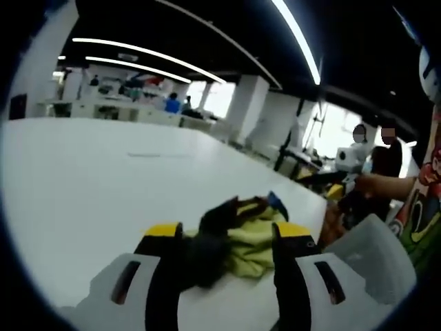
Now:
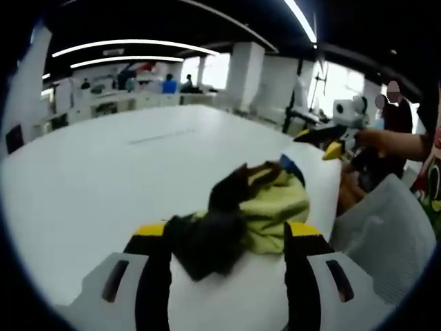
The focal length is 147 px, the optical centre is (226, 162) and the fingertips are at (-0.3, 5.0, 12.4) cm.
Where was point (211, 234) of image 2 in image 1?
[200, 252]
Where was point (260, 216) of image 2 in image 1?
[243, 243]
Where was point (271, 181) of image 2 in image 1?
[257, 214]
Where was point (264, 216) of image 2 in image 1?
[248, 243]
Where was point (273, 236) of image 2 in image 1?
[254, 261]
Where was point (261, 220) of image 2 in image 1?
[244, 246]
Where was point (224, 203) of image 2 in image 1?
[214, 228]
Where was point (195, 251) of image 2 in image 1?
[183, 264]
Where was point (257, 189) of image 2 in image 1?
[243, 220]
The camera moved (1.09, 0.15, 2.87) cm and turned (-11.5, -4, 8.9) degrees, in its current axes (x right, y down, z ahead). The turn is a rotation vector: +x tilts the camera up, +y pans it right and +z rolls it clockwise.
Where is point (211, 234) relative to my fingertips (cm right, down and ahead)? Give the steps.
Match in image 1: (200, 252)
Lens distortion: too large to triangulate
Depth ~ 14.4 cm
Right of the camera ~ -1.6 cm
Down from the camera ~ 7.9 cm
Offset = (right, down, depth) - fingertips = (-1.6, 7.9, 14.4) - (-0.3, 5.0, 12.4) = (-1.3, 2.9, 2.0) cm
Would closing now pinch that exact spot? no
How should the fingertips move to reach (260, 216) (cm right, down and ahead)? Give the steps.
Match in image 1: (243, 243)
Lens distortion: too large to triangulate
Depth ~ 17.7 cm
Right of the camera ~ 4.4 cm
Down from the camera ~ 7.0 cm
Offset = (right, down, depth) - fingertips = (4.4, 7.0, 17.7) - (-0.3, 5.0, 12.4) = (4.7, 2.0, 5.3) cm
Would closing now pinch that exact spot? no
